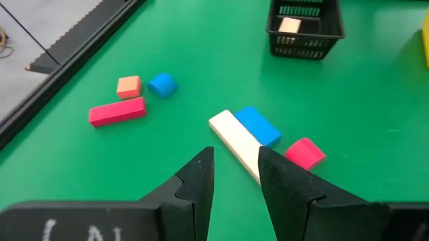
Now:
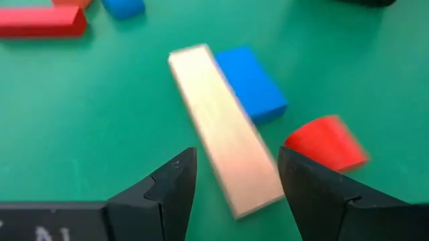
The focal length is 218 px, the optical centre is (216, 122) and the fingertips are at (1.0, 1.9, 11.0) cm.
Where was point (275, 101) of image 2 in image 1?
[274, 134]
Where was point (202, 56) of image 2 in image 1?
[227, 115]
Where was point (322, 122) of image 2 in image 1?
[299, 142]
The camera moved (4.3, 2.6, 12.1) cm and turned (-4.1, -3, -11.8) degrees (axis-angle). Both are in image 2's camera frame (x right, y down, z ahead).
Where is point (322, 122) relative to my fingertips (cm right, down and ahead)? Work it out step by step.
Match in image 1: (299, 142)
Lens distortion: small
Without the rotation = (299, 142) rotated by (4.1, 3, 11.8) degrees = (307, 145)
Disparity in y = 145 − 122 = 23 px
Pixels from centre = 145 − 122 = 23 px
Depth = (focal length × move down − pixels from centre × move ahead) ÷ disparity = (218 × 2.6 − 23 × 12.1) ÷ 23 = (566.8 − 278.3) ÷ 23 = 288.5 ÷ 23 = 12.5 cm
Right of the camera = (x − centre x) × depth ÷ focal length = (322 − 216) × 12.5 ÷ 218 = 6.1 cm
Down from the camera = (y − centre y) × depth ÷ focal length = (122 − 122) × 12.5 ÷ 218 = 0.0 cm
From the fingertips = (right, down, depth) − fingertips = (6.1, 0.0, 12.5) − (1.0, 1.9, 11.0) = (5.1, -1.9, 1.5) cm
Is that point where the fingertips would close? no
